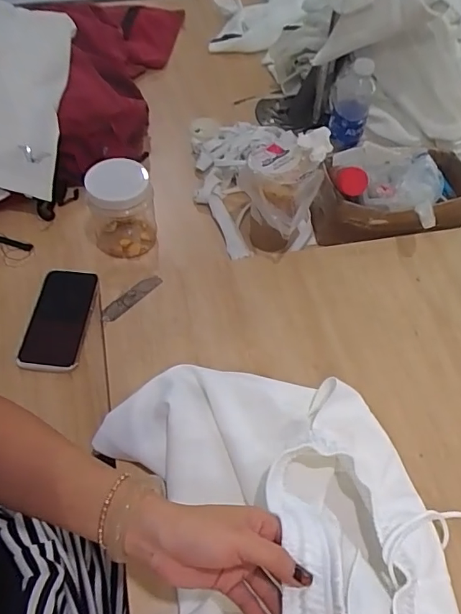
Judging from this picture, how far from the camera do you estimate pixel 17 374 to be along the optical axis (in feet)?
2.02

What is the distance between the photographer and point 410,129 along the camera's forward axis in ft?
2.78

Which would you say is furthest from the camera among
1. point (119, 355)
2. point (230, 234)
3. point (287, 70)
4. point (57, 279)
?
point (287, 70)

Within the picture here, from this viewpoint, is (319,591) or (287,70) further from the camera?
(287,70)

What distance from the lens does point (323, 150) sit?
651 millimetres

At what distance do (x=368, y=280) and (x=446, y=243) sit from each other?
17.6 cm

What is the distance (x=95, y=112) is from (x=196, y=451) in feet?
1.88

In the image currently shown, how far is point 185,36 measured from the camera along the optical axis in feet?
3.66

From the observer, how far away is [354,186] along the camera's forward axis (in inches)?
27.40

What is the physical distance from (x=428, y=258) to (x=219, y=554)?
54.3cm

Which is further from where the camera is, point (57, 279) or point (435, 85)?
point (435, 85)

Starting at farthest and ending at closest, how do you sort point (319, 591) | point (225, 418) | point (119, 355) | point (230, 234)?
point (230, 234) → point (119, 355) → point (225, 418) → point (319, 591)

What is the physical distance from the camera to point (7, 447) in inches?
15.92

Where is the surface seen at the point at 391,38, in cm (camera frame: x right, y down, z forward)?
(24.5, -40.9, 72.2)

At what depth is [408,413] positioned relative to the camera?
1.895 ft

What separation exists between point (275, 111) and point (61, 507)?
87.3 cm

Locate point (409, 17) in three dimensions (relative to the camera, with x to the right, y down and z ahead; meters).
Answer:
(0.253, -0.410, 0.670)

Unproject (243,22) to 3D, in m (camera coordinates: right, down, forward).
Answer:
(0.029, -0.657, 1.096)

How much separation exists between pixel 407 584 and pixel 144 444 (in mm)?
288

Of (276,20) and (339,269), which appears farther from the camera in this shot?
(276,20)

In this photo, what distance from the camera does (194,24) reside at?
1130 mm

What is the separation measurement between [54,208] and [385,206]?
52.3 cm

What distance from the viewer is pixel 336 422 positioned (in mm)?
531
